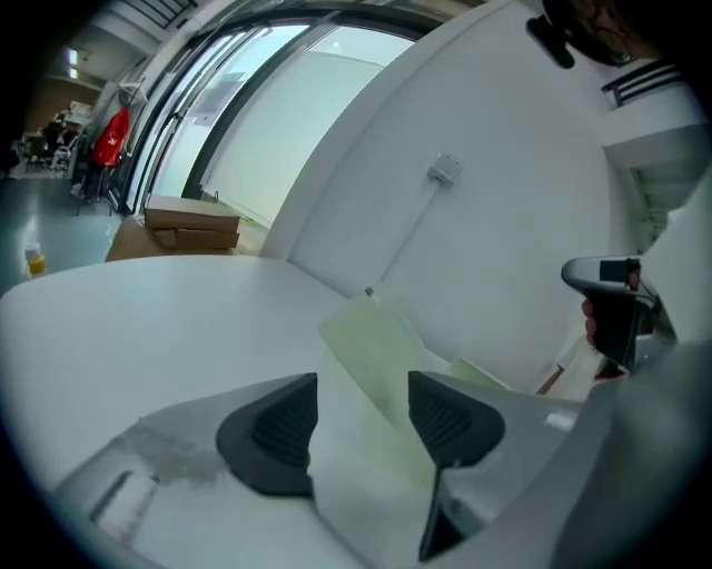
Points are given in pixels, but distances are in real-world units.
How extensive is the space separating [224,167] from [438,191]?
1.264 metres

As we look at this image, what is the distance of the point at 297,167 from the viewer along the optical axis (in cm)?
73.9

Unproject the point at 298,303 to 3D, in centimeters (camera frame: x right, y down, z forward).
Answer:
(-13.2, 3.2, 34.2)

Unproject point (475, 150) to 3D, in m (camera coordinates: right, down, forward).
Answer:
(0.384, -0.466, 0.400)

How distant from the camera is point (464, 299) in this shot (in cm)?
51.8

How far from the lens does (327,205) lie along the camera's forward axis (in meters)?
0.477

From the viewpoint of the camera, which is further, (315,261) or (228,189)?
(228,189)

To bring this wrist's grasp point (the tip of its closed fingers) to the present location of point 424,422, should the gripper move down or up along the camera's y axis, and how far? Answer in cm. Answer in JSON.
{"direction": "down", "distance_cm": 1.8}

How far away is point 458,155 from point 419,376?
653 millimetres

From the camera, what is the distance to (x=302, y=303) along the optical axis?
1.144 feet

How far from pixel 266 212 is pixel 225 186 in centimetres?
40.6

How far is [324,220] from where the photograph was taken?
489mm

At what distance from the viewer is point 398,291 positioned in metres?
0.526

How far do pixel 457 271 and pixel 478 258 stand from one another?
0.295ft

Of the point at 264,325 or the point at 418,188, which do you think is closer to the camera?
the point at 264,325

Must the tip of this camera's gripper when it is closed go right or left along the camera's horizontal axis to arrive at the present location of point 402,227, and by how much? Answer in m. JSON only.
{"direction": "right", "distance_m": 0.117}

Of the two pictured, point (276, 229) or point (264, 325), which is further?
point (276, 229)

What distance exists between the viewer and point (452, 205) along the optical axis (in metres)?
0.456

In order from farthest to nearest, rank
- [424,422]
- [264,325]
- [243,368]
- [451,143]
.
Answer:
[451,143] → [264,325] → [243,368] → [424,422]

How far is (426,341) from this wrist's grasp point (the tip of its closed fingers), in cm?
51.7

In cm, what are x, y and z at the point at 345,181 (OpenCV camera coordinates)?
(-4.7, -32.8, 45.9)

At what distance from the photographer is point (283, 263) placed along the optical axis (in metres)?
0.479

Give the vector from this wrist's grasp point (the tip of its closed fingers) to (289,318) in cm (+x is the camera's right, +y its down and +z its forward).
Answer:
(-13.6, 0.0, 17.6)

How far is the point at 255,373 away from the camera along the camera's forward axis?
164 millimetres

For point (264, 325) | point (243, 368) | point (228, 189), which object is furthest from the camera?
point (228, 189)

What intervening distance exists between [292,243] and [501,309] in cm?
76.8

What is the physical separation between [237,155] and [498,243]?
4.738ft
